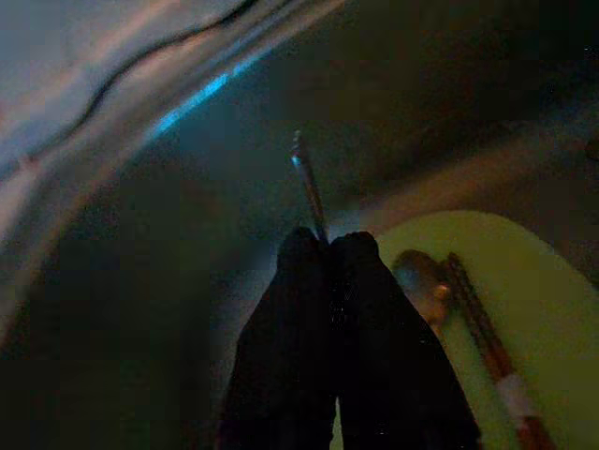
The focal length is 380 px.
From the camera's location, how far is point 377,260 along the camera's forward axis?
8.4 centimetres

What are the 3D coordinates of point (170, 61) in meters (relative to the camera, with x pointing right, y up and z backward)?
(-0.096, 0.119, -0.288)

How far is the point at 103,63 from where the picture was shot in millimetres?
297

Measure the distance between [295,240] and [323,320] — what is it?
2.7 cm

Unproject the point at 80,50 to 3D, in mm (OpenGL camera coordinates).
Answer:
(-167, 129, -290)

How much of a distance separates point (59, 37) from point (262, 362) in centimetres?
32.3

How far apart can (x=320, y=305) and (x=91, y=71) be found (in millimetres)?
314

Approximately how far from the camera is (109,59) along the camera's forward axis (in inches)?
11.65

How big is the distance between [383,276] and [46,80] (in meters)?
0.333

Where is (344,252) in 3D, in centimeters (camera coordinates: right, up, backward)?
(1.1, -0.8, -8.5)

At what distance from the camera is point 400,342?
0.203ft

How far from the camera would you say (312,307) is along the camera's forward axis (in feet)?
0.223

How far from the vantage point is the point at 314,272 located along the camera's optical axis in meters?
0.078

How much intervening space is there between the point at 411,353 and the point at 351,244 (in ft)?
0.108

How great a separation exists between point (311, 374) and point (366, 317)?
0.048 feet

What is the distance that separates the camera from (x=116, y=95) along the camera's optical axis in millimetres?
304

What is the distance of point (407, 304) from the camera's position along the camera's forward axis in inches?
2.86

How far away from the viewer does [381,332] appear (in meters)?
0.064
